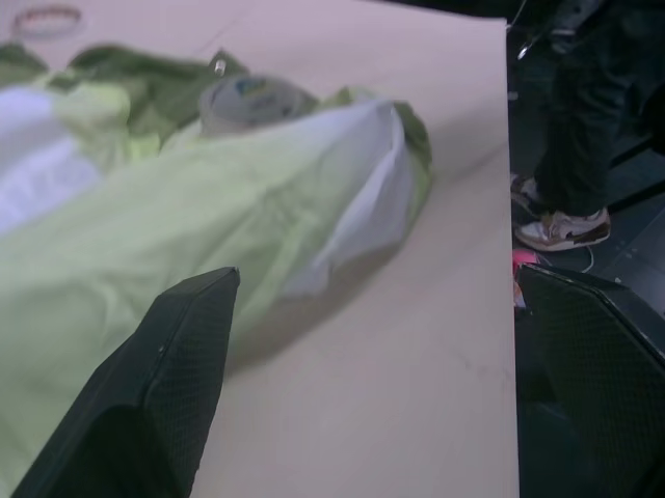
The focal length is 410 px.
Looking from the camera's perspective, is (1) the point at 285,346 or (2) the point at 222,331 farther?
(1) the point at 285,346

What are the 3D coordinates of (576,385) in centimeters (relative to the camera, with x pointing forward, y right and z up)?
(7.8, 4.7, -2.6)

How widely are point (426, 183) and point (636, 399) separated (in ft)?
0.96

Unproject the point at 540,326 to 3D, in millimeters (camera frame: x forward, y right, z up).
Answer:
(92, 47, -17)

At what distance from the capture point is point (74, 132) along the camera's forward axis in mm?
339

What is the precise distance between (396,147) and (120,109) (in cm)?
26.0

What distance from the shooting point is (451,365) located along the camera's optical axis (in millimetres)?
254

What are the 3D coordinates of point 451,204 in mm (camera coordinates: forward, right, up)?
(344, 100, 38)

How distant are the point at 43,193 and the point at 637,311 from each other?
342 mm

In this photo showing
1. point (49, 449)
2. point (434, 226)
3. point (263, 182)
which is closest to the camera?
point (49, 449)

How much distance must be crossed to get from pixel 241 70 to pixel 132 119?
0.455 feet

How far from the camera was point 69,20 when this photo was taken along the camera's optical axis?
1.749ft

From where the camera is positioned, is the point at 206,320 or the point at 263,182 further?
the point at 263,182

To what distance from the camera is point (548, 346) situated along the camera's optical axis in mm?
88

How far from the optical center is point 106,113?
1.186ft

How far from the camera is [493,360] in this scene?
25.9cm

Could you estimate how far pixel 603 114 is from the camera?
97.9 cm

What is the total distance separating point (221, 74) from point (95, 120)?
0.460 ft

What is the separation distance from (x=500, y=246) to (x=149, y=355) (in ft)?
0.99

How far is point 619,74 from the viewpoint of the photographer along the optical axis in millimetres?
931

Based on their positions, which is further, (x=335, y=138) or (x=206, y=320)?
(x=335, y=138)

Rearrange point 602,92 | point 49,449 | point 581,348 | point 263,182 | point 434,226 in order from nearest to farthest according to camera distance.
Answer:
point 49,449 → point 581,348 → point 263,182 → point 434,226 → point 602,92

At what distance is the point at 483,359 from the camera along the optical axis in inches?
10.18
